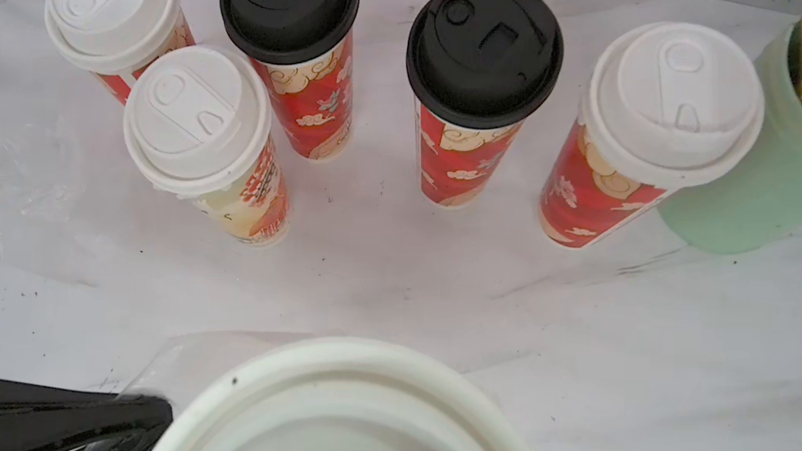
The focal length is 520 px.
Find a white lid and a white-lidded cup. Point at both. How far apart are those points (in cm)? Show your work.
White lid: pixel (674, 98), depth ≈ 27.0 cm
White-lidded cup: pixel (196, 120), depth ≈ 29.8 cm
Gap across the image ≈ 25.7 cm
Depth gap = 29.8 - 27.0 = 2.8 cm
Straight-line distance = √(gap across the image² + depth gap²) = √(25.7² + 2.8²) = 25.9 cm
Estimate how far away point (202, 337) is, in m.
0.453
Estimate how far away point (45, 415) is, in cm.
18.5
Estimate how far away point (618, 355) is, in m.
0.415
